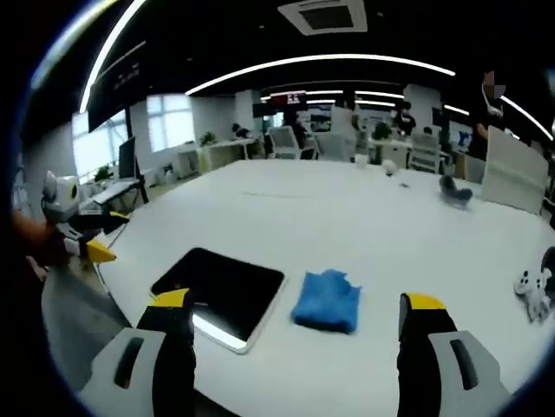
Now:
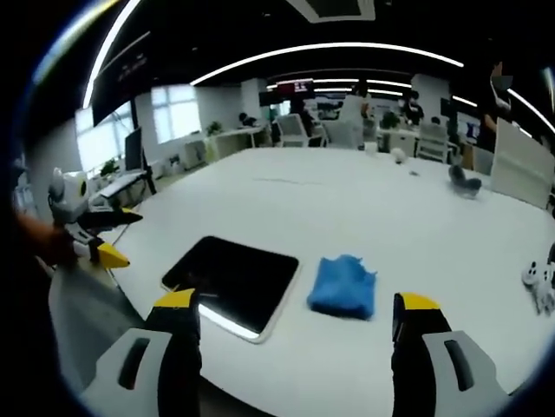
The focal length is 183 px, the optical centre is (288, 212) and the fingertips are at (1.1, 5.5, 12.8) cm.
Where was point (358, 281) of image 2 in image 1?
[343, 296]
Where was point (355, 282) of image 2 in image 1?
[339, 297]
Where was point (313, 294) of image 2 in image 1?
[297, 308]
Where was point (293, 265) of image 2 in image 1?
[279, 278]
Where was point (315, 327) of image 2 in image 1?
[298, 341]
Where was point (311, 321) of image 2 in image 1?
[295, 334]
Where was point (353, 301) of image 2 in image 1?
[337, 315]
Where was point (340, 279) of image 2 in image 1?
[325, 293]
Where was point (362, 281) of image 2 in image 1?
[346, 295]
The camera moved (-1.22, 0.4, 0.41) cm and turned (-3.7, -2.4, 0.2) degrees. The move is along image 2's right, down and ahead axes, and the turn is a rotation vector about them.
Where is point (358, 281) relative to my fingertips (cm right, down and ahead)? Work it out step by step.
Same point in image 1: (343, 296)
Lens distortion: too large to triangulate
Estimated depth ~ 23.4 cm
Right of the camera ~ 9.9 cm
Down from the camera ~ 9.9 cm
From the fingertips = (right, down, depth) - fingertips = (9.9, 9.9, 23.4) - (1.1, 5.5, 12.8) = (8.8, 4.4, 10.6) cm
Between the fingers? no
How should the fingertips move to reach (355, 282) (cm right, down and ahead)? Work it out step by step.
Same point in image 1: (339, 297)
Lens distortion: small
With the camera's turn undone = (339, 297) rotated by (3.7, 2.4, -0.2) degrees = (346, 284)
Shift in x = 346 - 355 = -9 px, too small to triangulate
Estimated depth ~ 23.0 cm
Right of the camera ~ 9.2 cm
Down from the camera ~ 9.8 cm
From the fingertips = (right, down, depth) - fingertips = (9.2, 9.8, 23.0) - (1.1, 5.5, 12.8) = (8.1, 4.3, 10.2) cm
Between the fingers? no
